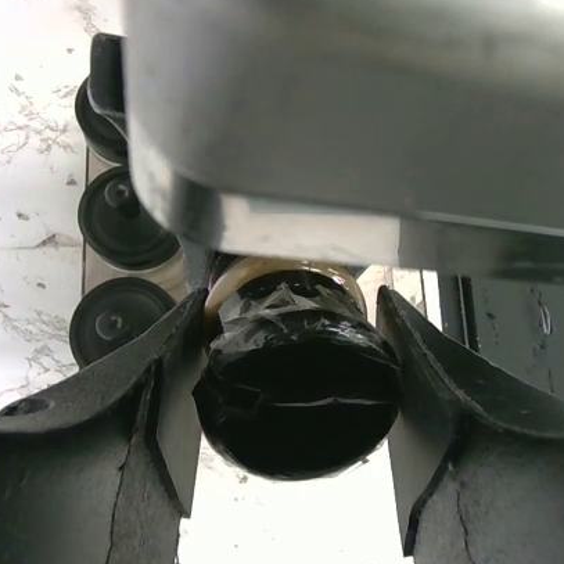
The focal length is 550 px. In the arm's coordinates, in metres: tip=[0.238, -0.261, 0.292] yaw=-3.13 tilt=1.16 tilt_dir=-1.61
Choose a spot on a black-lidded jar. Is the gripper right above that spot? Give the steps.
Black-lidded jar: pixel (298, 390)
Spot straight below the gripper: (295, 304)
Gap right in the image ≈ -0.003 m
Gap up in the image ≈ -0.023 m
Image right, in the arm's axes = (cos(yaw), sin(yaw)) = (cos(-3.13), sin(-3.13)) = (-1.000, -0.012)
Image up, in the arm's axes = (-sin(yaw), cos(yaw)) = (0.012, -1.000)
Move = gap right · image right + gap up · image up = -0.003 · (-1.000, -0.012) + (-0.023) · (0.012, -1.000) = (0.003, 0.023) m
Target = tip + move = (0.238, -0.261) + (0.003, 0.023) = (0.241, -0.238) m
Distance to move = √(0.003² + 0.023²) = 0.023 m
Lined up (within 0.02 m)? 0.023 ≥ 0.02, so no
